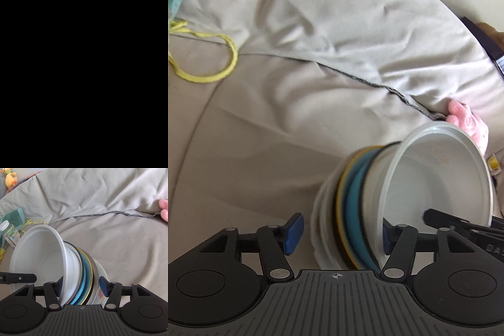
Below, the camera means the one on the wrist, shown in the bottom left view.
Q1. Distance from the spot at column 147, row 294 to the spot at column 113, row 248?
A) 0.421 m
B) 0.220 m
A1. B

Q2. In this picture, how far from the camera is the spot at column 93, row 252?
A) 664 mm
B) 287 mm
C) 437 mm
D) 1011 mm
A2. B

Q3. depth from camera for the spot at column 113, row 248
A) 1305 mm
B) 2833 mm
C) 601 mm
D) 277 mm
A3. D

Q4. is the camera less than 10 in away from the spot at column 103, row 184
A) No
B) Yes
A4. A

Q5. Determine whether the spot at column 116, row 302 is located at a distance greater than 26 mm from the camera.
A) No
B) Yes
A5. B

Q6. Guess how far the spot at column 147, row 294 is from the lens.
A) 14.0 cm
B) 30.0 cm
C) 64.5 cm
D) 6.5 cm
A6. D

